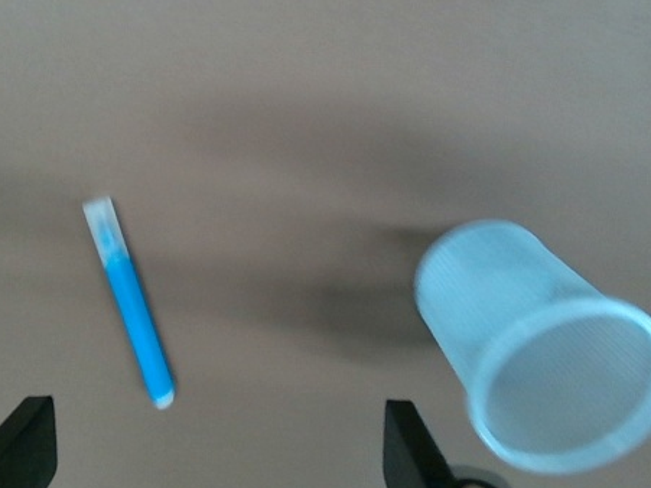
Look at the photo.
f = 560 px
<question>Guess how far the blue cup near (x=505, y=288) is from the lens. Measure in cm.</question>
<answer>26.0 cm</answer>
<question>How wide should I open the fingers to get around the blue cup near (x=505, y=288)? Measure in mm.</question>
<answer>83 mm</answer>
